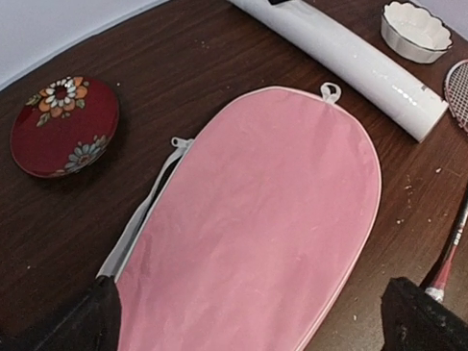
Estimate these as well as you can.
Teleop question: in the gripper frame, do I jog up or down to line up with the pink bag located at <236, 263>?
In gripper coordinates, the vertical direction toward the pink bag located at <236, 263> is down.

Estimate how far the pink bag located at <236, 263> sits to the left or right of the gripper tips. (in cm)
The sideways correction needed to align the end effector with the pink bag located at <236, 263> is 1.4 cm to the left.

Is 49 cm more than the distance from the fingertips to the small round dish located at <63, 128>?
Yes

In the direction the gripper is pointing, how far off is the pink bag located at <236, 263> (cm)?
In the gripper's forward direction, the gap from the tips to the pink bag located at <236, 263> measures 15.8 cm.

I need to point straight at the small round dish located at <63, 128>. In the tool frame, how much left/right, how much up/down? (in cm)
The in-plane displacement from the gripper axis to the small round dish located at <63, 128> amounts to 24.1 cm to the left and 6.0 cm down.

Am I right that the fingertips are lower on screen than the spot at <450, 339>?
No.

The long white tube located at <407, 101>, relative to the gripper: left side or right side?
With respect to the fingers, the long white tube located at <407, 101> is located on the right.

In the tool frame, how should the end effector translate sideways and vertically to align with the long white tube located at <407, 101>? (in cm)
The sideways and vertical offset from the gripper's axis to the long white tube located at <407, 101> is 19.7 cm to the right and 3.2 cm down.

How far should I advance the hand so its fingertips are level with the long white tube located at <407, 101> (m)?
Along the tool axis, the long white tube located at <407, 101> sits beyond the tool tip by 0.298 m.

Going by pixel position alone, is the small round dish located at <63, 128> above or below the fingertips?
The small round dish located at <63, 128> appears above the fingertips in the picture.

